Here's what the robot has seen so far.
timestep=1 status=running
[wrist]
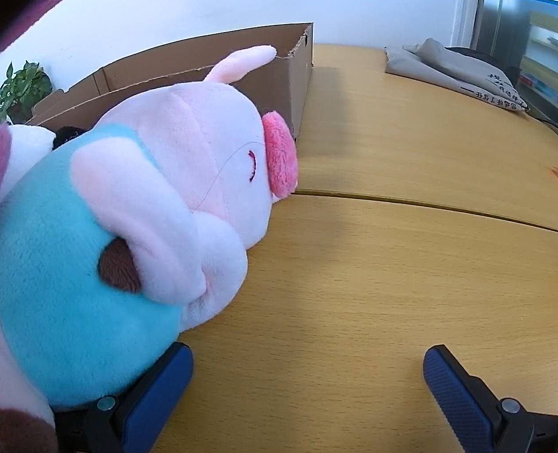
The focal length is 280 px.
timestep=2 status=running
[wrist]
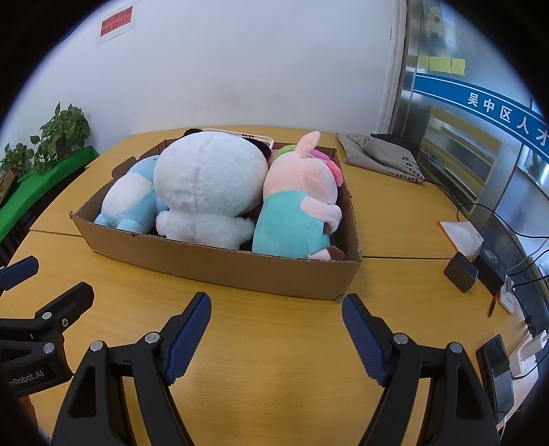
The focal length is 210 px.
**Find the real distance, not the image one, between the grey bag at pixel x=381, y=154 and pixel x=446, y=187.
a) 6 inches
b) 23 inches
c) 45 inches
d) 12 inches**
d) 12 inches

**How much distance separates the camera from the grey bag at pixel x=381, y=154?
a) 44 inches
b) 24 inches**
b) 24 inches

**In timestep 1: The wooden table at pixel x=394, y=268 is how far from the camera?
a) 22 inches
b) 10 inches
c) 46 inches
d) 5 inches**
d) 5 inches

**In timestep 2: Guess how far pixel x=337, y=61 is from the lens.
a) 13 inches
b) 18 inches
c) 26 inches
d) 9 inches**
c) 26 inches

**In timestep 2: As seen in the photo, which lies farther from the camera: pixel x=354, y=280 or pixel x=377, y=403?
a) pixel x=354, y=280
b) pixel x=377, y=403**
a) pixel x=354, y=280

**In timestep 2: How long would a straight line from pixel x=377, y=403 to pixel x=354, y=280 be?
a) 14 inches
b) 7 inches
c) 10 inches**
b) 7 inches

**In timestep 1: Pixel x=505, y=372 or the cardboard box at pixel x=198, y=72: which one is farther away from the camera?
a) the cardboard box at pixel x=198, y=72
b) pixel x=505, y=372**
a) the cardboard box at pixel x=198, y=72

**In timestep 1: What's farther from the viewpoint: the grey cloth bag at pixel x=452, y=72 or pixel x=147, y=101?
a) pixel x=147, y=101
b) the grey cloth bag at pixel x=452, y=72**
b) the grey cloth bag at pixel x=452, y=72

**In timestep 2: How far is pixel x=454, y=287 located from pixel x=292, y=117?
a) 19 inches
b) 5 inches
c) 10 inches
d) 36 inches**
d) 36 inches

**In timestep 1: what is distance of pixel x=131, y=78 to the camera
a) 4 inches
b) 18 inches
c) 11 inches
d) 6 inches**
b) 18 inches

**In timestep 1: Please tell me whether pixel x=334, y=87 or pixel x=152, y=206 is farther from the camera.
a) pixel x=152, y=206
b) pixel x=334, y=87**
b) pixel x=334, y=87

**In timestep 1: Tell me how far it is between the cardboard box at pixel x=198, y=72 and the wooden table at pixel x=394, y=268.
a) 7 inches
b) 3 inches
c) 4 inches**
a) 7 inches

